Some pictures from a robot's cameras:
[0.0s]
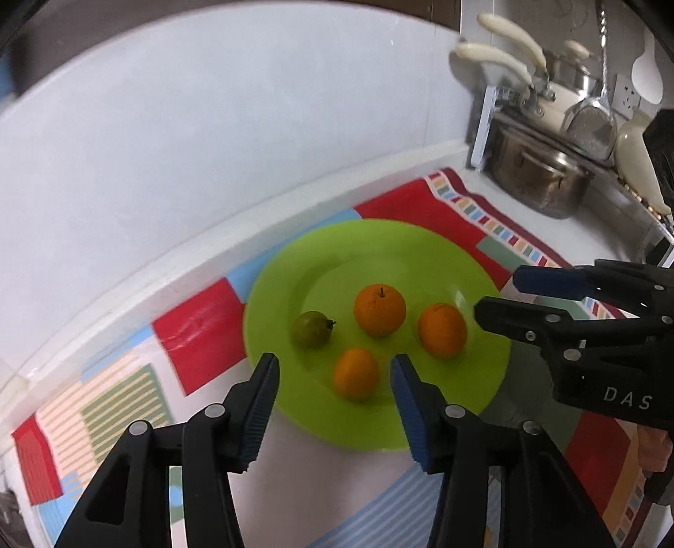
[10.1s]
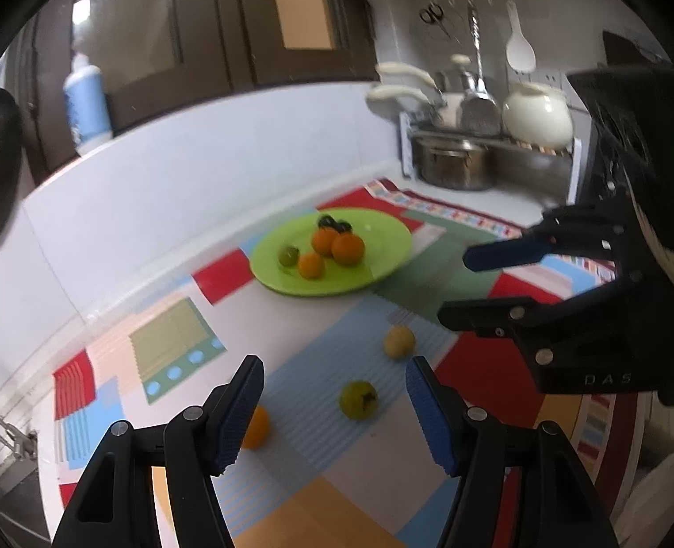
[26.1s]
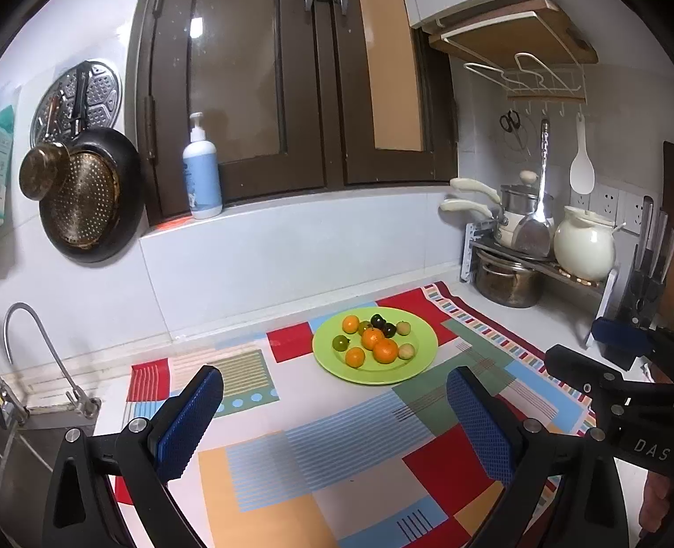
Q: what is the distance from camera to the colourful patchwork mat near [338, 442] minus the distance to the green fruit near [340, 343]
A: -155 mm.
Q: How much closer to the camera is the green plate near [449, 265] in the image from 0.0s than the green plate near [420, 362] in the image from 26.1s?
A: 152 mm.
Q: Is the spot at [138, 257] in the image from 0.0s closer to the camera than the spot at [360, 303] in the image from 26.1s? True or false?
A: True.
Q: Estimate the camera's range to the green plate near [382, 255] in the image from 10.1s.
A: 333 mm.
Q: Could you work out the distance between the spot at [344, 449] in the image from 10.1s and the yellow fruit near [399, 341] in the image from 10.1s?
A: 94 mm.
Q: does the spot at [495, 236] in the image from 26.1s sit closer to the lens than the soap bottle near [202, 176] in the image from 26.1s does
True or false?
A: False.
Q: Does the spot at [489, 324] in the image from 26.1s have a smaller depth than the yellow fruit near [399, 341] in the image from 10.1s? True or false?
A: False.
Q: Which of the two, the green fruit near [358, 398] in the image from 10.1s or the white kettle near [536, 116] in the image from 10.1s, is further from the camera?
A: The white kettle.
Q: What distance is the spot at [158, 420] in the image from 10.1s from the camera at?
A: 184 mm.
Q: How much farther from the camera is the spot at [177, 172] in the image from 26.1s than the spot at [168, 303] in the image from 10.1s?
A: 88 mm.
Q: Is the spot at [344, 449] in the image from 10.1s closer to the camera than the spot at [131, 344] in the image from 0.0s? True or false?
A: True.
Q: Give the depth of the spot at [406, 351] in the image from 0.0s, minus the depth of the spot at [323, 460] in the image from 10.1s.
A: 42 mm.
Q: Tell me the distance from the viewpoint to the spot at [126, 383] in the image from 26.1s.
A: 370 mm.
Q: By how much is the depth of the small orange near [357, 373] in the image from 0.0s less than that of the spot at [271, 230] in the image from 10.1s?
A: 252 mm.
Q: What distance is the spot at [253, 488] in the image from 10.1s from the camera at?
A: 138 mm.
